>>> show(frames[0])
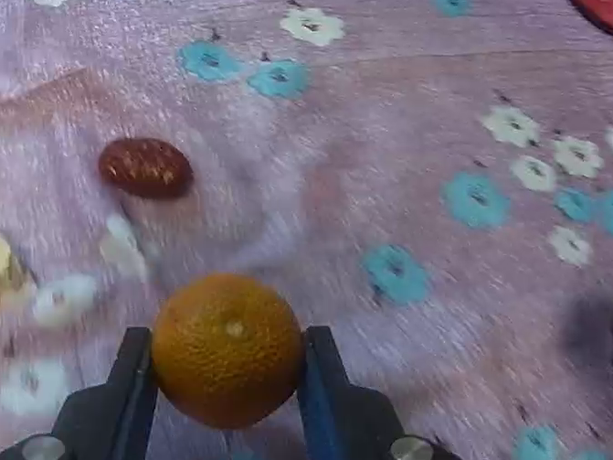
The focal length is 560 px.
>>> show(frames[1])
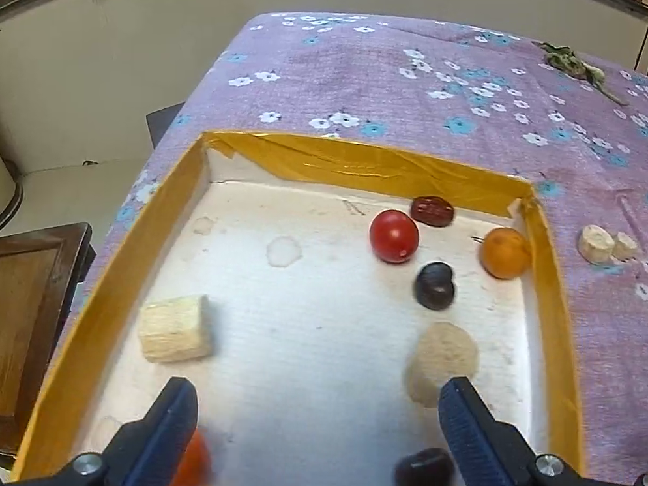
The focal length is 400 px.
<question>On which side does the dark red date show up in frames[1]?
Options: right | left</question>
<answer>right</answer>
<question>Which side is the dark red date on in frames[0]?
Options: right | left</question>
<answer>left</answer>
